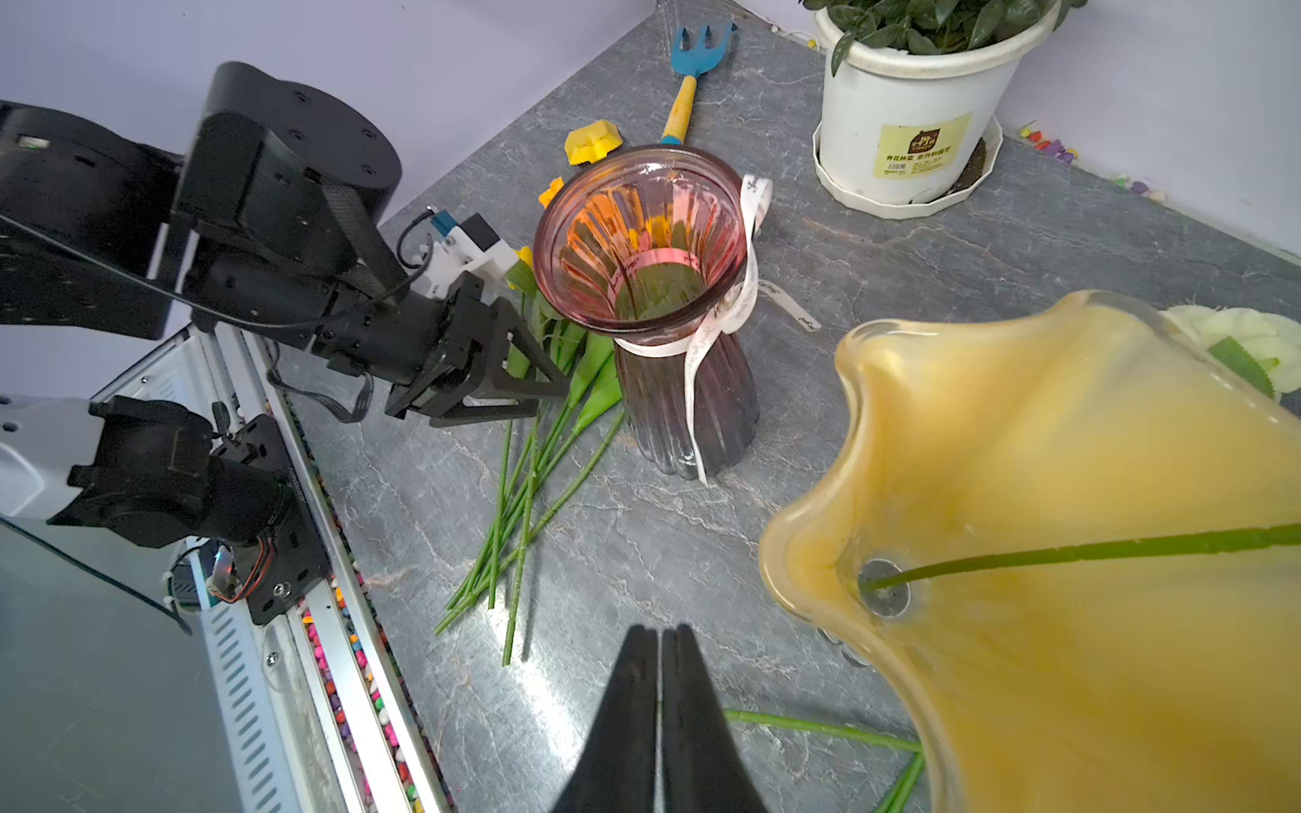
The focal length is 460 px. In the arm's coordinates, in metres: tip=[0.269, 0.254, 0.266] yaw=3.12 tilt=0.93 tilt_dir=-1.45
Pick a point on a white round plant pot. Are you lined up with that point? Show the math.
White round plant pot: pixel (905, 108)
Spot straight below the gripper: (656, 655)
Offset right in the picture ~ 0.162 m
Offset up in the picture ~ 0.337 m
Picture right, in the arm's axes = (cos(yaw), sin(yaw)) = (cos(3.12), sin(3.12)) = (-1.000, 0.022)
Picture up, in the arm's axes = (-sin(yaw), cos(yaw)) = (-0.022, -1.000)
Move = offset right * picture right + offset up * picture up = 0.162 * (-1.000, 0.022) + 0.337 * (-0.022, -1.000) = (-0.169, -0.333) m
Goal = tip + move = (0.269, 0.254) + (-0.169, -0.333) = (0.100, -0.079) m
Distance to move = sqrt((-0.169)**2 + (-0.333)**2) = 0.373 m
Lined up (within 0.02 m)? 0.373 >= 0.02, so no
